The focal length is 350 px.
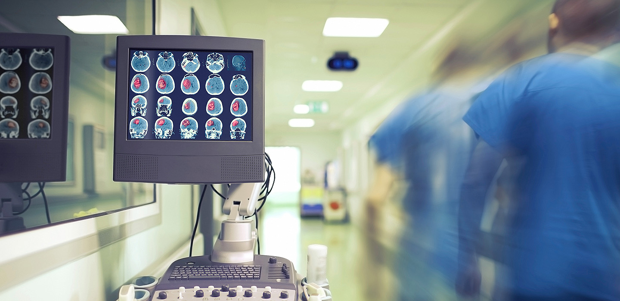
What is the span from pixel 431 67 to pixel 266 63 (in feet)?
7.50

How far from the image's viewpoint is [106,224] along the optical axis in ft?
3.01

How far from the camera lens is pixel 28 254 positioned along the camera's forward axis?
613 mm

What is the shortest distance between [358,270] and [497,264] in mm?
1752

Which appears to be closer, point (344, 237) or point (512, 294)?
point (512, 294)

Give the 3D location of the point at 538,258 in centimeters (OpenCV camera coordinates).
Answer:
(115, 55, 176)

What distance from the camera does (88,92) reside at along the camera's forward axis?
3.82 ft

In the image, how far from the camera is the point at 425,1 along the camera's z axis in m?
3.16

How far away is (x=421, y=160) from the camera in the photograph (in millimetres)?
4930

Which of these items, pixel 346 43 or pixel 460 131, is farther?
pixel 346 43

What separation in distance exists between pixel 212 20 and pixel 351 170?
7648 millimetres

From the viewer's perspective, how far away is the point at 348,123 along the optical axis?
10.5m

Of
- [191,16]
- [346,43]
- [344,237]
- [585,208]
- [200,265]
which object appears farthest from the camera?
[344,237]

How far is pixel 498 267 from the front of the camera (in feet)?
8.13

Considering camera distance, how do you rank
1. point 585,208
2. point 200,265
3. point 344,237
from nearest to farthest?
point 200,265 < point 585,208 < point 344,237

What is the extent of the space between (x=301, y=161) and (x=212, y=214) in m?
9.55

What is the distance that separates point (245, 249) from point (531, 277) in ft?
5.50

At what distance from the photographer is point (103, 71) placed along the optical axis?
125cm

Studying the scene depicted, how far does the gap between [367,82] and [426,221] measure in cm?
252

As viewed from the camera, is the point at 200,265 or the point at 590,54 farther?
the point at 590,54

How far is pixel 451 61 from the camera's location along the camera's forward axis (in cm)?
425

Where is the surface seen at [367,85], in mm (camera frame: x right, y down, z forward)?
(1018, -1155, 6176)

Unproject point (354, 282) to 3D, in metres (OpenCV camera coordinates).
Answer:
(0.44, 1.31, 3.47)
